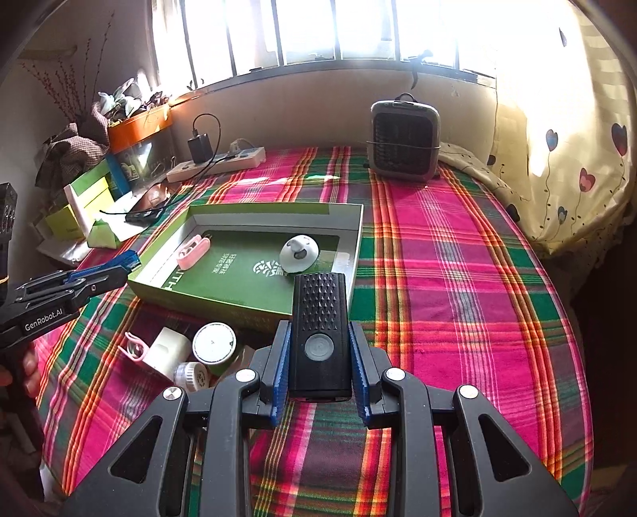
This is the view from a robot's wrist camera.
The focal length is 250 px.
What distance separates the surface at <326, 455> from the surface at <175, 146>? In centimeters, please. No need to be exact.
It's about 87 cm.
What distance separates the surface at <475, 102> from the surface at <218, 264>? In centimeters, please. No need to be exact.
It's about 62 cm.
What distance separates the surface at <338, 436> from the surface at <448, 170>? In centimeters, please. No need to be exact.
It's about 48 cm.
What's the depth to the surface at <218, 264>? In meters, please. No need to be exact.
Close to 0.26 m.
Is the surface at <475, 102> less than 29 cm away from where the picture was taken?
no
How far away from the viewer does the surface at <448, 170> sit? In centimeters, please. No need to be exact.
Close to 41 cm.
